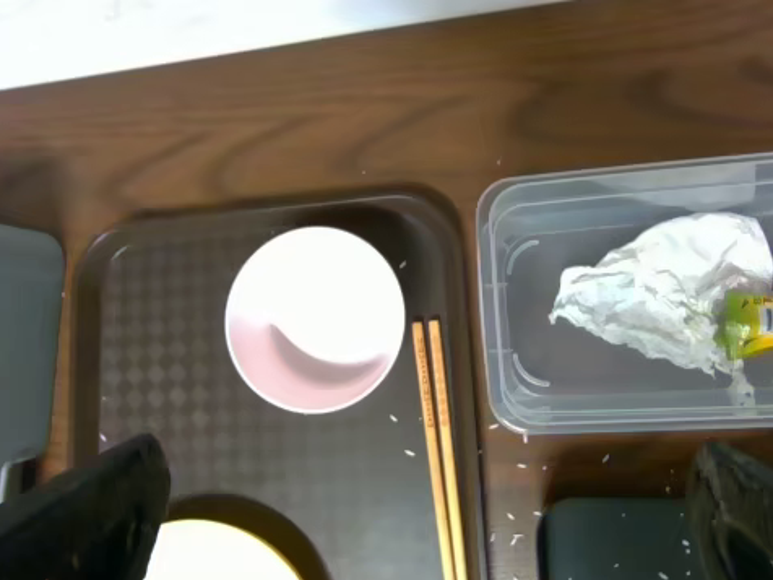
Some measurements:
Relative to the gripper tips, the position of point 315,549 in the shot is lower.
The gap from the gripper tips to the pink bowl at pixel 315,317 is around 29.5 centimetres.
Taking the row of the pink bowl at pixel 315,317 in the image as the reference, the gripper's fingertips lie below it.
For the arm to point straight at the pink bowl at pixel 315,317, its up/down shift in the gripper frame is 10.5 centimetres down.
